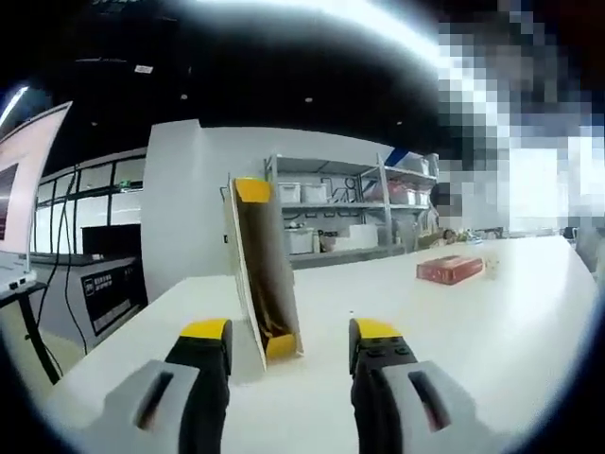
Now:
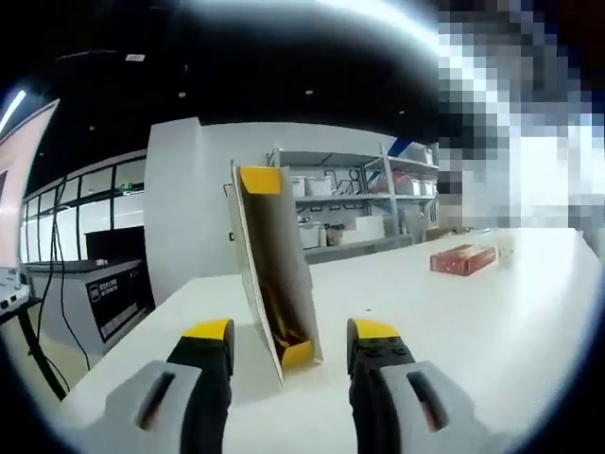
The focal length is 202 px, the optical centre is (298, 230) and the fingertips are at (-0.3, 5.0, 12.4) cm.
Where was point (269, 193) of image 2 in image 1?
[261, 202]
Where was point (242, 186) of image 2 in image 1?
[237, 195]
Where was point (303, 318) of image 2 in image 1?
[287, 313]
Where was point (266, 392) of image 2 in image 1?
[249, 377]
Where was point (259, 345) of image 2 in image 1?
[247, 338]
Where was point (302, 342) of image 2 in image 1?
[285, 334]
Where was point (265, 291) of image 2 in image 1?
[254, 289]
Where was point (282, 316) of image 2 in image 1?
[268, 311]
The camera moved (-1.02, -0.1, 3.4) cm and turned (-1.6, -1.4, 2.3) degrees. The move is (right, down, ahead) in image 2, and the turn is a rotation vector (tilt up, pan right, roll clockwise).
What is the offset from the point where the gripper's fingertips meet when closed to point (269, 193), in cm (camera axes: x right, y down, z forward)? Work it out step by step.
Same point in image 1: (261, 202)
Lens distortion: small
Without the rotation = (261, 202) rotated by (1.6, 1.4, -2.3) degrees = (265, 198)
Parallax in y = 198 - 193 = 5 px, too small to triangulate
Estimated depth ~ 19.8 cm
Right of the camera = (x - centre x) * depth / focal length = (269 - 298) * 19.8 / 202 = -2.8 cm
Down from the camera = (y - centre y) * depth / focal length = (193 - 230) * 19.8 / 202 = -3.6 cm
From the fingertips = (right, down, depth) - fingertips = (-2.8, -3.6, 19.8) - (-0.3, 5.0, 12.4) = (-2.5, -8.6, 7.4) cm
Between the fingers? no
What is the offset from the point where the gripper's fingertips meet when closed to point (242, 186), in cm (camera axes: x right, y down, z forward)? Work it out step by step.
Same point in image 1: (237, 195)
Lens distortion: small
Without the rotation = (237, 195) rotated by (1.6, 1.4, -2.3) degrees = (241, 192)
Parallax in y = 192 - 186 = 6 px, too small to triangulate
Estimated depth ~ 19.0 cm
Right of the camera ~ -5.5 cm
Down from the camera ~ -4.3 cm
From the fingertips = (right, down, depth) - fingertips = (-5.5, -4.3, 19.0) - (-0.3, 5.0, 12.4) = (-5.2, -9.3, 6.6) cm
Between the fingers? no
